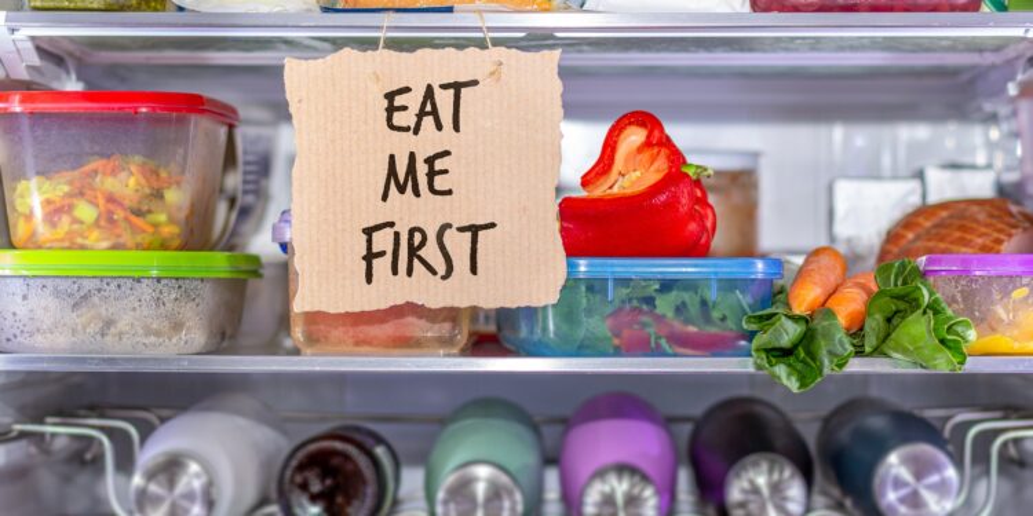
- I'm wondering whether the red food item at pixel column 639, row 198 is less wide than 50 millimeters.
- No
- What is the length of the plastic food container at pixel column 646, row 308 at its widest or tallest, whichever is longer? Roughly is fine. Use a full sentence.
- The true length of the plastic food container at pixel column 646, row 308, not its pixel size, is 175 millimeters.
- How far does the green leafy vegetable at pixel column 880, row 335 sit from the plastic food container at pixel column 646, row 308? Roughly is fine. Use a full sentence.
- The distance separating the plastic food container at pixel column 646, row 308 and the green leafy vegetable at pixel column 880, row 335 is roughly 147 millimeters.
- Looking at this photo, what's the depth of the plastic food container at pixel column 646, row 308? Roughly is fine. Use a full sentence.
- Relative to the camera, the plastic food container at pixel column 646, row 308 sits at a depth of 924 millimeters.
